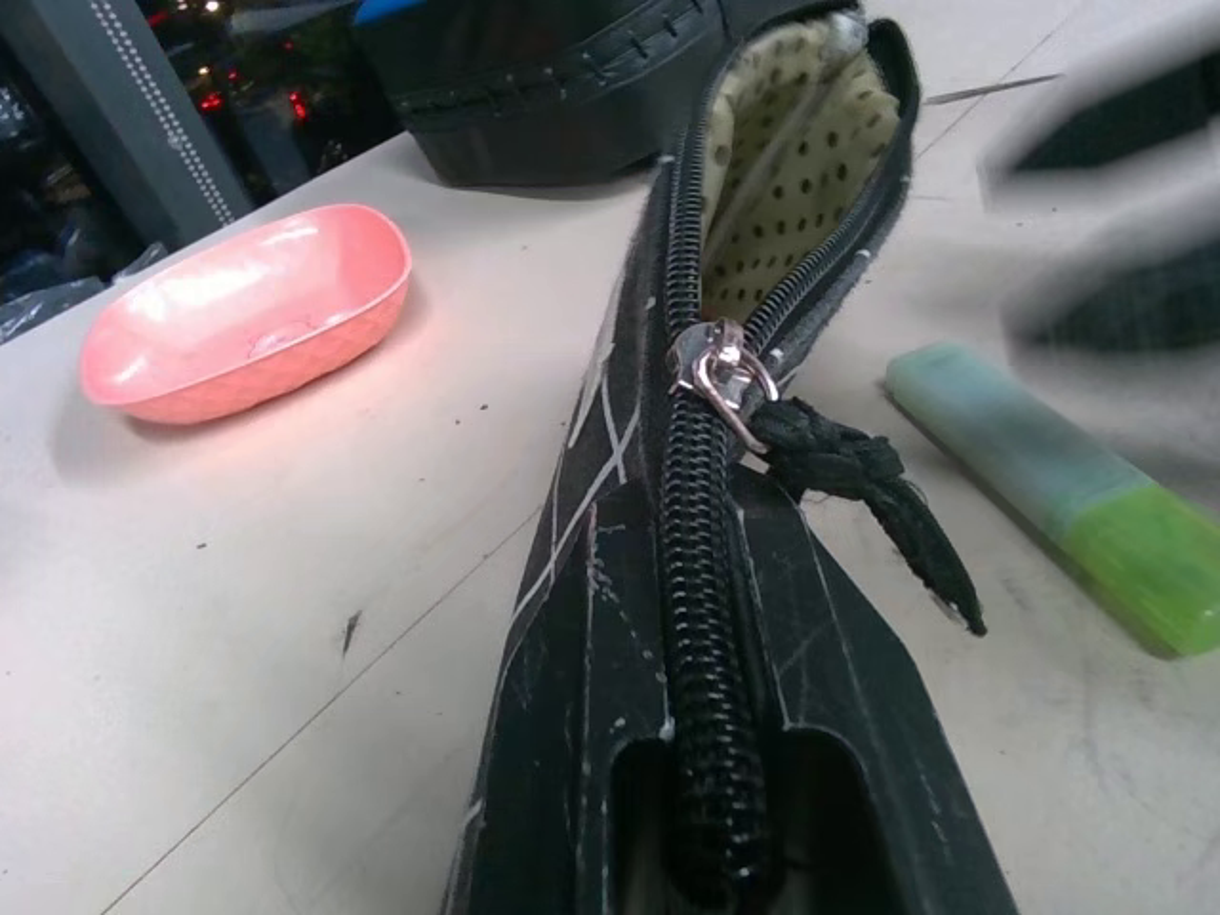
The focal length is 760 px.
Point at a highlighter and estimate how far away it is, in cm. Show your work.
Pixel: (1076, 500)
Edges: (1028, 533), (1108, 446)
Size in pixels = √((1108 − 1028)² + (533 − 446)²) = 118 px
Physical size ≈ 2.7 cm
Depth = focal length × physical size / size in pixels = 760 × 2.7 / 118 = 17.4 cm
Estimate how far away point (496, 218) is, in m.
0.426
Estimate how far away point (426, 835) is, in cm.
16.3
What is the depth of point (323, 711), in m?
0.195
